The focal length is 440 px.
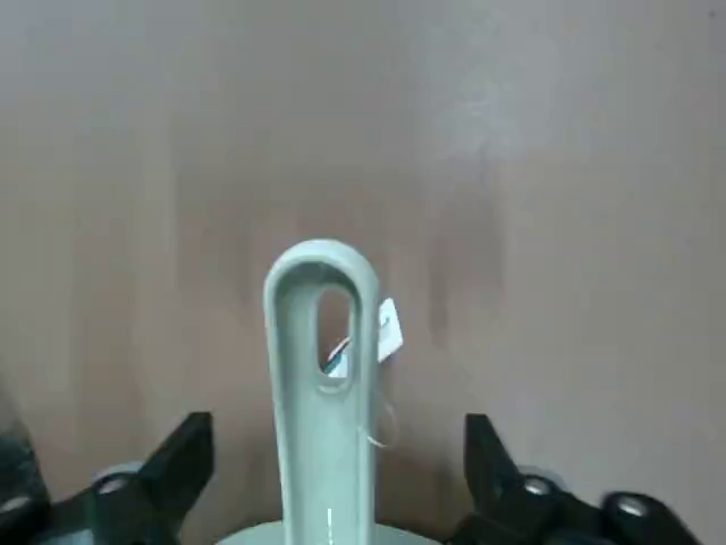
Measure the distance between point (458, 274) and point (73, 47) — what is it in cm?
22.6

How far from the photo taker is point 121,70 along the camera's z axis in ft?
0.722

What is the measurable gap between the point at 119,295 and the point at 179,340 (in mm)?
40

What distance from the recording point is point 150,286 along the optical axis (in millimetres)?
225

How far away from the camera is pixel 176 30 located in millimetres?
214

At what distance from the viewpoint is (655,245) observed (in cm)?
18.9

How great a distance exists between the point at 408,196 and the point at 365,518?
136 mm

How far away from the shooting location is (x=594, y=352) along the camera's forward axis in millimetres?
195

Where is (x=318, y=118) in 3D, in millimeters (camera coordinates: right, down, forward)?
(-22, -75, 207)

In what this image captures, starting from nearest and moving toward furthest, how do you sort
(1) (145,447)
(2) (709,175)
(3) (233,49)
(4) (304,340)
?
1. (4) (304,340)
2. (2) (709,175)
3. (3) (233,49)
4. (1) (145,447)

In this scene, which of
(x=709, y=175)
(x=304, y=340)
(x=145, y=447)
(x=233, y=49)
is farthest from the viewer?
(x=145, y=447)

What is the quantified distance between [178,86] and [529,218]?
0.180 metres

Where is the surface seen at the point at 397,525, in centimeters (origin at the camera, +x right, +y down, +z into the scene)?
(1.6, 12.0, 21.3)

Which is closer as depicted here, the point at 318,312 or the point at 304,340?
the point at 304,340

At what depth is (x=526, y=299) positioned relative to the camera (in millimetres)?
198

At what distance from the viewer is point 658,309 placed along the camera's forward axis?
0.624 ft

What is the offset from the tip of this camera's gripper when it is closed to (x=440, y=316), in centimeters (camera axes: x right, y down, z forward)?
(4.3, -3.3, 4.8)

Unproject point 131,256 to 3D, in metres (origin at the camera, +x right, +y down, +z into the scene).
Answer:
(-0.121, -0.012, 0.226)

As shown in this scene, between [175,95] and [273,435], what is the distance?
176 millimetres

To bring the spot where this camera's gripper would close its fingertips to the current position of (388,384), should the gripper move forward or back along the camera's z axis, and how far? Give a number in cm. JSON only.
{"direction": "forward", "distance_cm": 5.4}

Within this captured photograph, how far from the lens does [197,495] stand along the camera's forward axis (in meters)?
0.129

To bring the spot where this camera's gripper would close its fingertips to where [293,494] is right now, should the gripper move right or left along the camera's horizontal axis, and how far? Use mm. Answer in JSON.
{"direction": "left", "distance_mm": 19}

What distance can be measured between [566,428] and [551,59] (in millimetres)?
164

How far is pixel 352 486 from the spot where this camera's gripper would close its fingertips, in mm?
28

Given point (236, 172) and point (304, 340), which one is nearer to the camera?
point (304, 340)

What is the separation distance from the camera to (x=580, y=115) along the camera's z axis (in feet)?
0.623

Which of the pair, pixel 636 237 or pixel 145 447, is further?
pixel 145 447
